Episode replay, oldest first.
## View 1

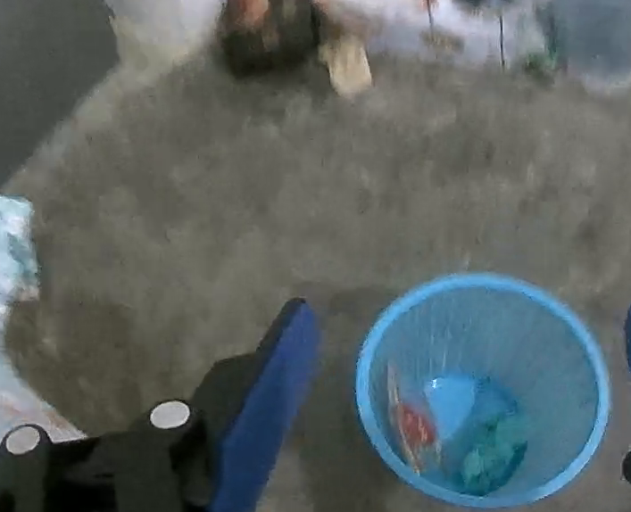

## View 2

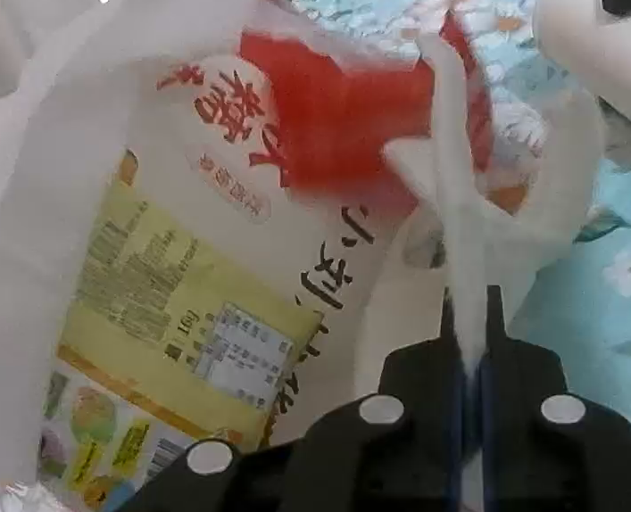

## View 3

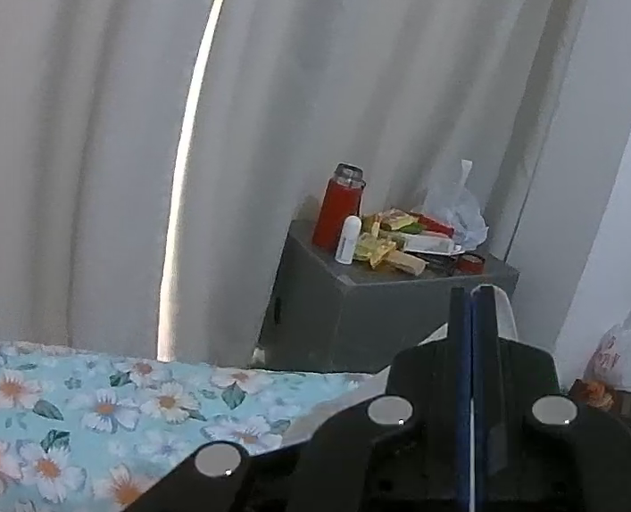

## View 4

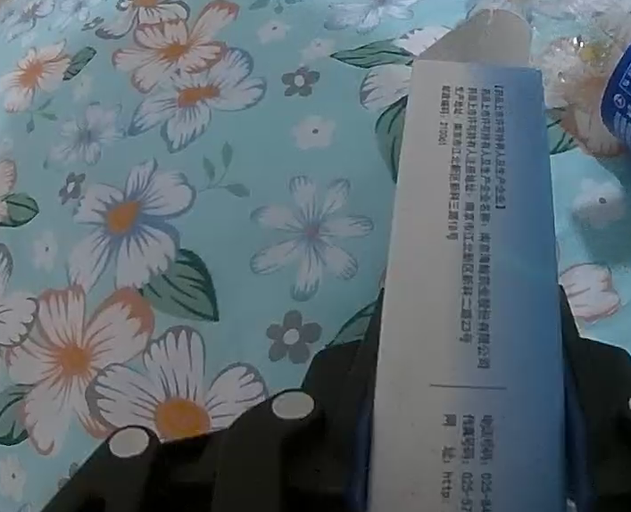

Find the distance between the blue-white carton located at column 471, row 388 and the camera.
8.5 centimeters.
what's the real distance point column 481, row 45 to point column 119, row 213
17.5 centimeters.
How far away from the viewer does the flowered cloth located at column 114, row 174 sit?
25.4 centimeters.
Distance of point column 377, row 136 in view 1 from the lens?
101.3 centimeters.
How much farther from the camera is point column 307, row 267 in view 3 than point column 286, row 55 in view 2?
106.2 centimeters.
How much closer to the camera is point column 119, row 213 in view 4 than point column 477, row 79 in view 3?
119.9 centimeters.
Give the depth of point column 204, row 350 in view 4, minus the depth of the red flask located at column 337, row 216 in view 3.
-106.7 centimeters.
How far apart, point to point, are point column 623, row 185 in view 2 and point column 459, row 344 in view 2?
14.3 centimeters.
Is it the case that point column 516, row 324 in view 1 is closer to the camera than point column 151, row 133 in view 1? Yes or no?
Yes.
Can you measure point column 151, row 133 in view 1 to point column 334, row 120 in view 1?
37.3 centimeters.
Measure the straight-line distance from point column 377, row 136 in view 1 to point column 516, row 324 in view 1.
52.6 centimeters.
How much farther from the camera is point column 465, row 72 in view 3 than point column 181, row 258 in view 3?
23.5 centimeters.
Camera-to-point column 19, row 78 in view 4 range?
33.9 centimeters.
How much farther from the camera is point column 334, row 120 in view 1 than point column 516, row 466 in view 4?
96.6 centimeters.
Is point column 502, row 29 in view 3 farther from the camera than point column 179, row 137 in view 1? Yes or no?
Yes.
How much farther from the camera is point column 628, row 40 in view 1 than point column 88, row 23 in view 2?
84.5 centimeters.
